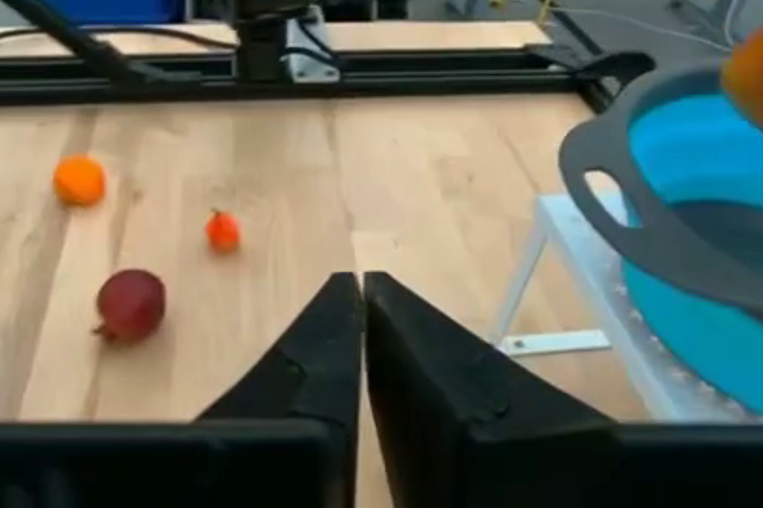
### Could you tell me the width of the small orange fruit seen at (78, 180) (inches)?
Somewhere near 1.7in.

